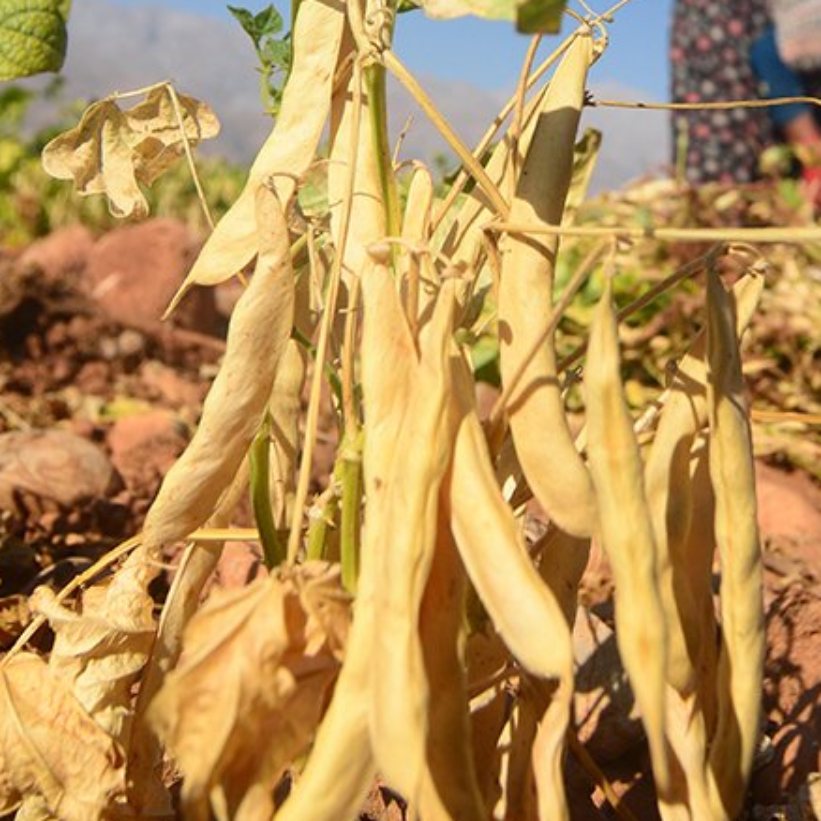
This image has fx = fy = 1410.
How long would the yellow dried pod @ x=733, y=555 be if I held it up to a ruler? 12.2 centimeters
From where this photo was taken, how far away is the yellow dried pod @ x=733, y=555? 32.3 centimeters
